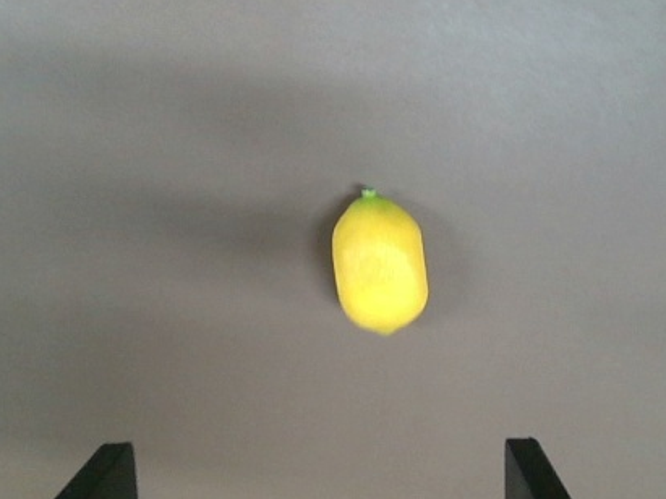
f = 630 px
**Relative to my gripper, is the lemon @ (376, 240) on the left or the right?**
right

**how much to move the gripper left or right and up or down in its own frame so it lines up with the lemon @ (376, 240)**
2.0 cm to the right, then 2.4 cm up

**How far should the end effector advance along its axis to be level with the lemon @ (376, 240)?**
20.8 cm

